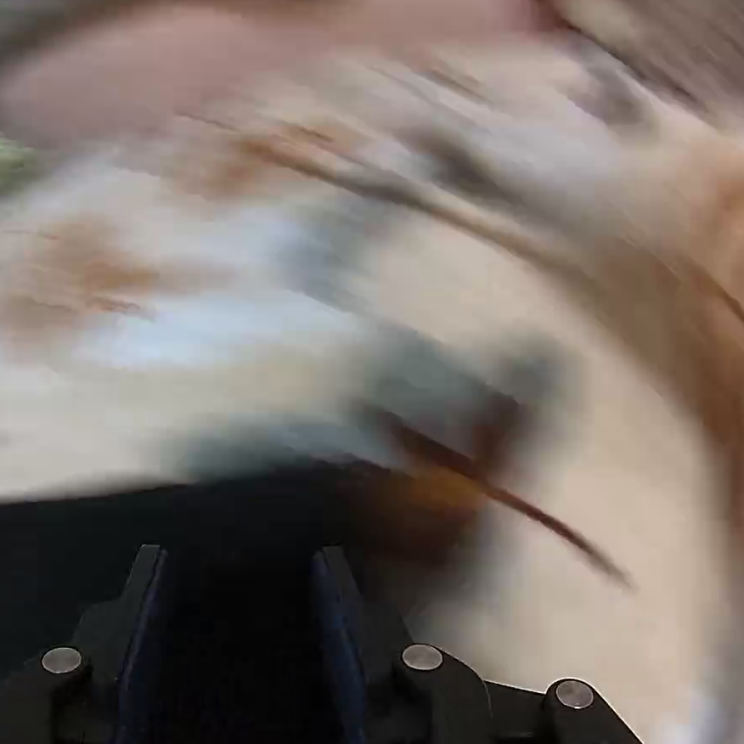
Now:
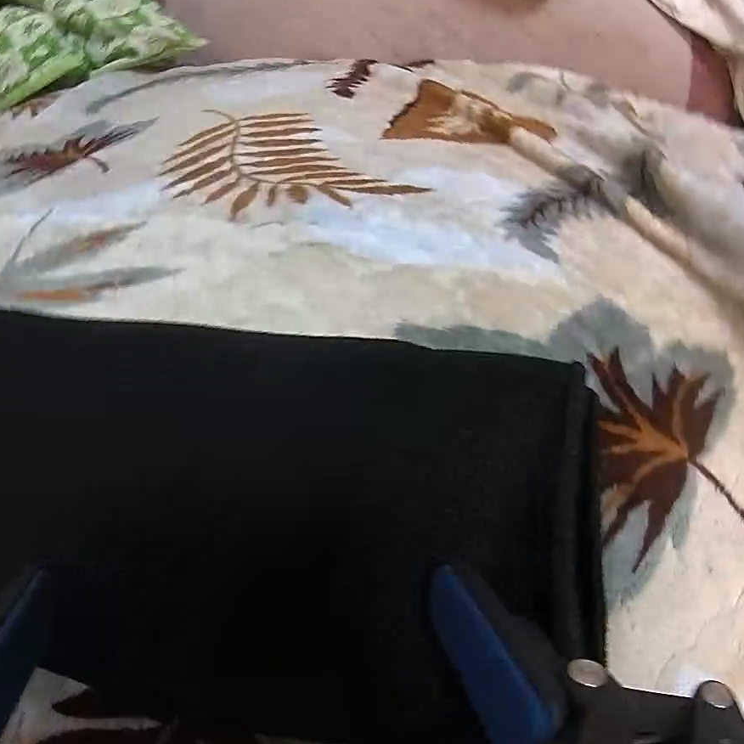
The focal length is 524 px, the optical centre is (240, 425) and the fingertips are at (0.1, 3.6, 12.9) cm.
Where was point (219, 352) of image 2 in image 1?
[36, 522]
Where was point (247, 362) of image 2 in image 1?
[56, 528]
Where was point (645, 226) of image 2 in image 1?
[461, 216]
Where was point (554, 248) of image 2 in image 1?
[358, 291]
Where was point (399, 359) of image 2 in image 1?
[172, 503]
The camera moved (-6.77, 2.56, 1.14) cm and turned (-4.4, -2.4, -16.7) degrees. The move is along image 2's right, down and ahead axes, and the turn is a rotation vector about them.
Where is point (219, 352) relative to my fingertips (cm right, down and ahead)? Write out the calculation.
Match in image 1: (36, 522)
Lens distortion: too large to triangulate
Depth by eye ≈ 15.9 cm
Right of the camera = (x − centre x) × depth / focal length = (219 − 240) × 15.9 / 524 = -0.6 cm
Down from the camera = (y − centre y) × depth / focal length = (352 − 425) × 15.9 / 524 = -2.2 cm
From the fingertips = (right, down, depth) − fingertips = (-0.6, -2.2, 15.9) − (0.1, 3.6, 12.9) = (-0.7, -5.8, 3.0) cm
Would the fingertips close on that exact spot? no
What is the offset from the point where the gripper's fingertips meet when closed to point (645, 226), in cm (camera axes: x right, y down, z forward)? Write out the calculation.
Match in image 1: (461, 216)
Lens distortion: too large to triangulate
Depth by eye ≈ 19.8 cm
Right of the camera ≈ 21.2 cm
Down from the camera ≈ -10.5 cm
From the fingertips = (right, down, depth) − fingertips = (21.2, -10.5, 19.8) − (0.1, 3.6, 12.9) = (21.1, -14.1, 6.9) cm
Would the fingertips close on that exact spot? no
